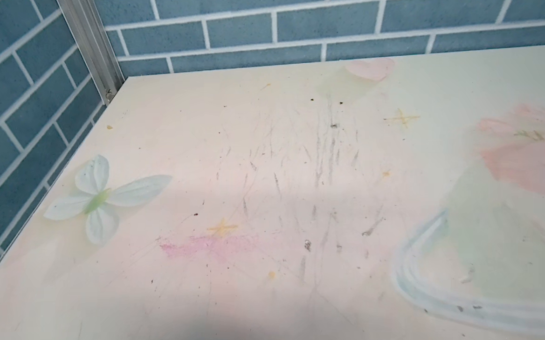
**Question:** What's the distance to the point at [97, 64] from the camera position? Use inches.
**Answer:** About 17.4 in.

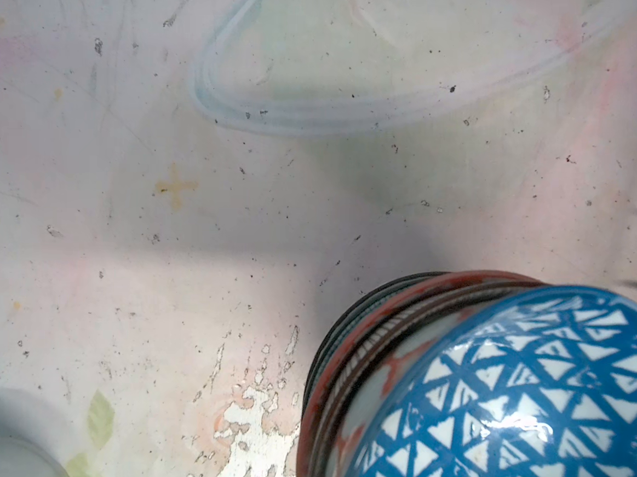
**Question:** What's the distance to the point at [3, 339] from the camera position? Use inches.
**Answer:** About 8.5 in.

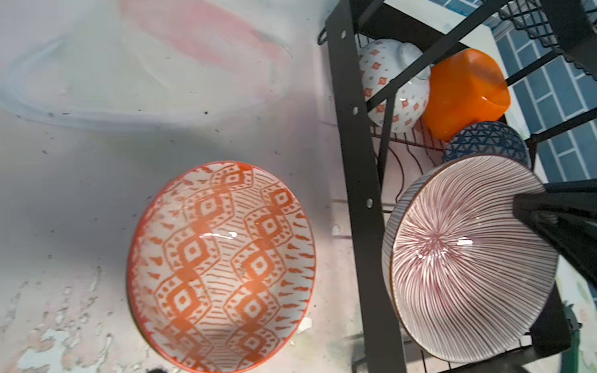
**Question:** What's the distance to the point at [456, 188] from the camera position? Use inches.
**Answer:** About 8.1 in.

